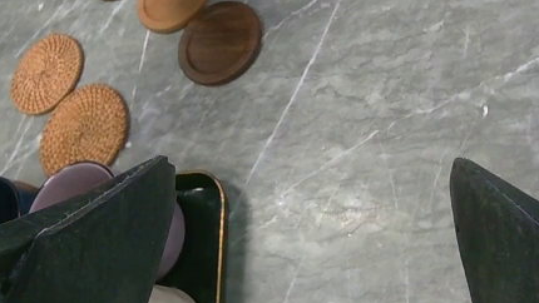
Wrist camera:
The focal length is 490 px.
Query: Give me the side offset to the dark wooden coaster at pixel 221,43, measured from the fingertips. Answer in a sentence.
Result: In the left-right direction, the dark wooden coaster at pixel 221,43 is displaced from the claw by 0.101m left.
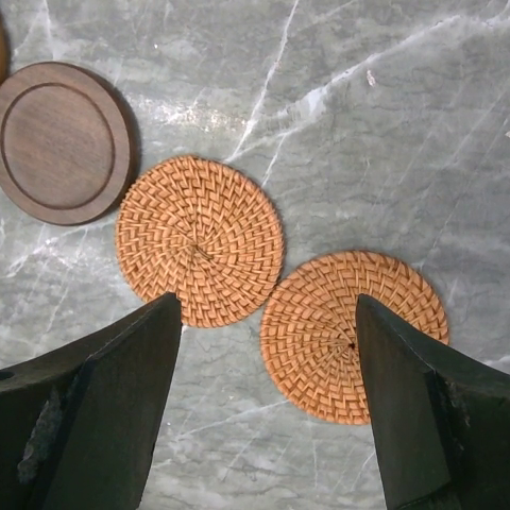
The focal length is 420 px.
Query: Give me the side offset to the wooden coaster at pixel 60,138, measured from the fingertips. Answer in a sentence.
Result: In the left-right direction, the wooden coaster at pixel 60,138 is displaced from the claw by 0.120m left.
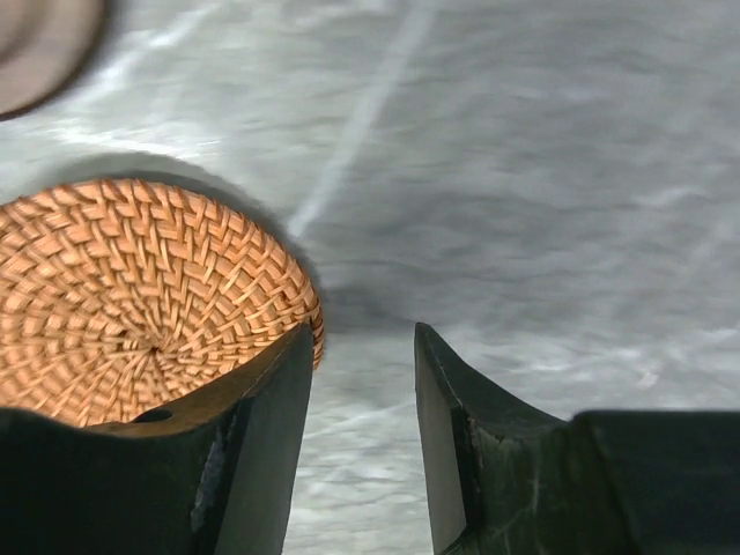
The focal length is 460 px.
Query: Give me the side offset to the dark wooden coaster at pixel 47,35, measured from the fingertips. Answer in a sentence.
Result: In the left-right direction, the dark wooden coaster at pixel 47,35 is displaced from the claw by 0.067m left.
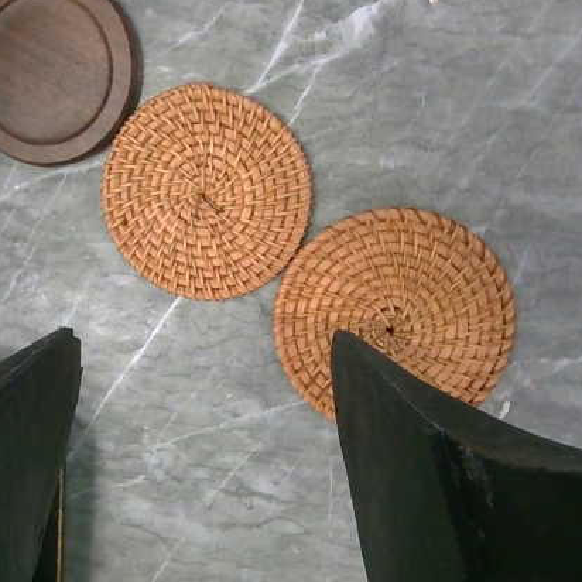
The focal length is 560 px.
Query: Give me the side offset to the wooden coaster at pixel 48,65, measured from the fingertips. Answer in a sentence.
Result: In the left-right direction, the wooden coaster at pixel 48,65 is displaced from the claw by 0.078m left.
